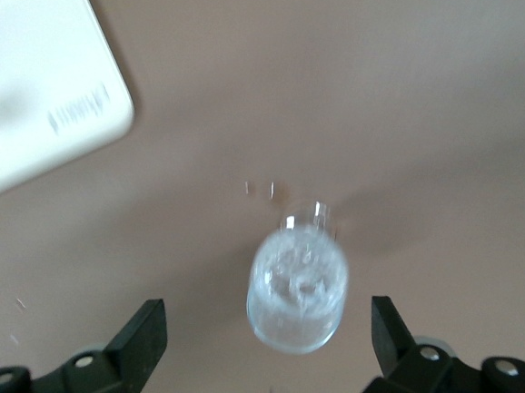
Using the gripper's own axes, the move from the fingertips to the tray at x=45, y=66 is 286 millimetres to the left, 162 millimetres up and 281 millimetres forward.
